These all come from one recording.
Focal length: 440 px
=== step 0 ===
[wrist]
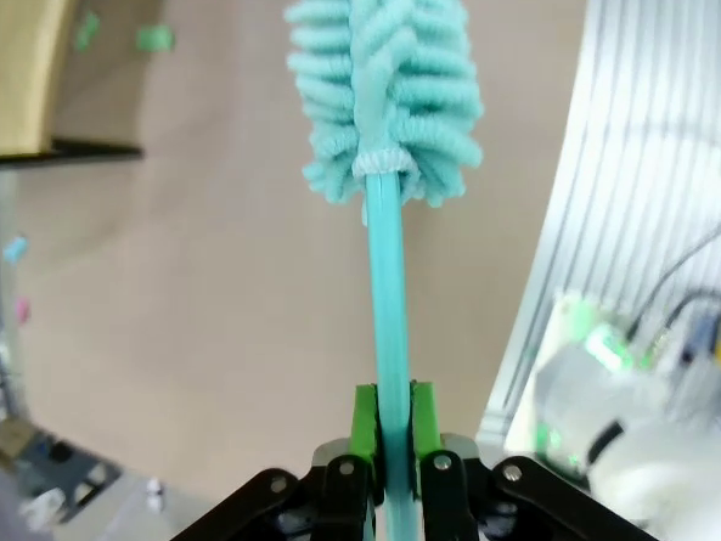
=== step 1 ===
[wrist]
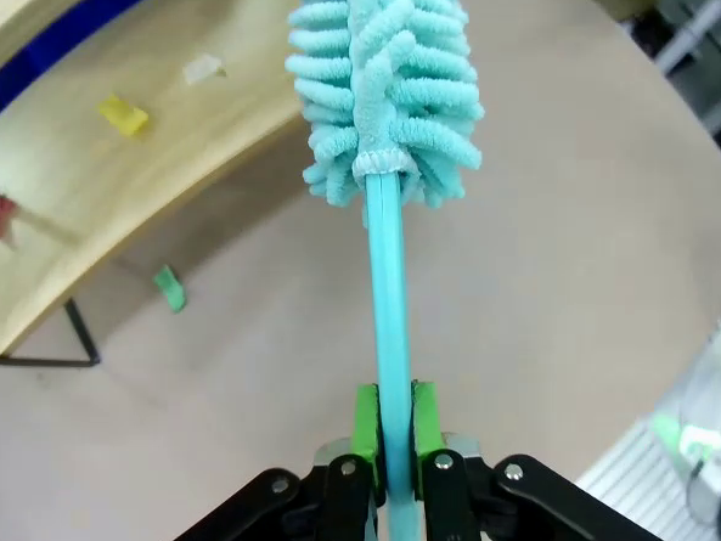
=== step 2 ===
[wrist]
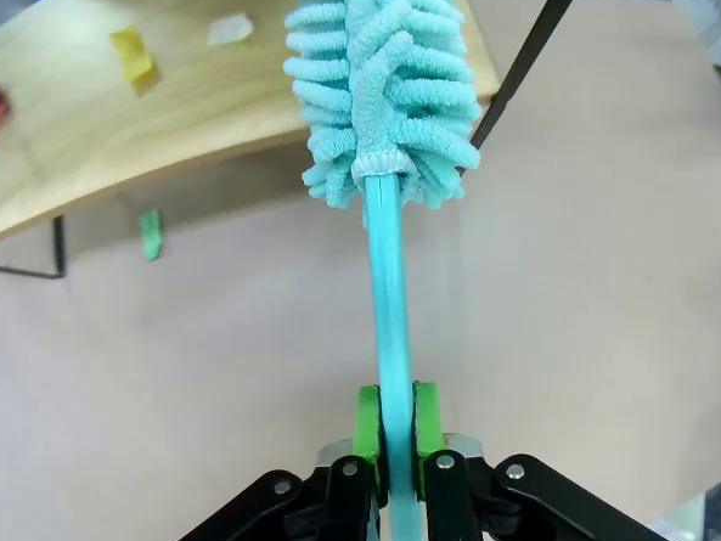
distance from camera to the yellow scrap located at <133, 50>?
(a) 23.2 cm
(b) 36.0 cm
a

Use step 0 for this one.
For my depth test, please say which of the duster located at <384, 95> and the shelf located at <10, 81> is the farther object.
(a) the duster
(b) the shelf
b

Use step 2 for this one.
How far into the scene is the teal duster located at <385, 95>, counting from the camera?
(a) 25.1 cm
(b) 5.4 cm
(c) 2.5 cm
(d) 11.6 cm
d

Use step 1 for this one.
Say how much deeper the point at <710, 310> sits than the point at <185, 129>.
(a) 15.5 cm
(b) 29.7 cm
a

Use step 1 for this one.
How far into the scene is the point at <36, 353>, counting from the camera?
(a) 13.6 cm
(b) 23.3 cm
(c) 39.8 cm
c

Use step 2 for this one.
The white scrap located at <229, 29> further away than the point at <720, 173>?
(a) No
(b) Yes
a

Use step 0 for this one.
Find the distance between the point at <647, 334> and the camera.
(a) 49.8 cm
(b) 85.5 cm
a

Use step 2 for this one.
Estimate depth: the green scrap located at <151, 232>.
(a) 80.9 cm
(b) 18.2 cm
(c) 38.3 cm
c

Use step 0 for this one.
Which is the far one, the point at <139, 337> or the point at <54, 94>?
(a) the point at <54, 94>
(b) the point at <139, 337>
b

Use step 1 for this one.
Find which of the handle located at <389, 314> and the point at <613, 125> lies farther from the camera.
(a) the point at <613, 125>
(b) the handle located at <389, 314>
a

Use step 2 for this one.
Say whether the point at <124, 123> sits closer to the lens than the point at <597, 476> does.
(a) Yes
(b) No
a

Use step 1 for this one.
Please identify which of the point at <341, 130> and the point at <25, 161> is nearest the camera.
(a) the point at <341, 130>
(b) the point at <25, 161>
a

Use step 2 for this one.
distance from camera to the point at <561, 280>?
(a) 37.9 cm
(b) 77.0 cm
a

